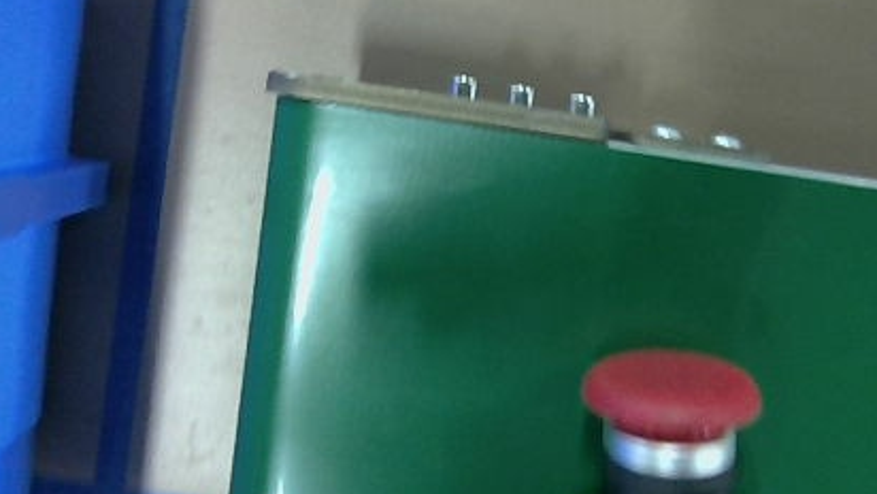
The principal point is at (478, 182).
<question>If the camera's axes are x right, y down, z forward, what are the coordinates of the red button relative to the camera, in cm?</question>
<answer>(4.3, 4.9, 23.3)</answer>
